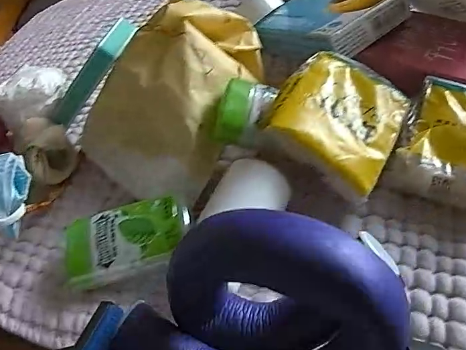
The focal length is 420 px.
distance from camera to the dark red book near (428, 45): 0.228 m.
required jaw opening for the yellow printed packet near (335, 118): 0.059 m.
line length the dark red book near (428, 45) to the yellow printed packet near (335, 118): 0.106 m.
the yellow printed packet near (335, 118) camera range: 0.181 m.
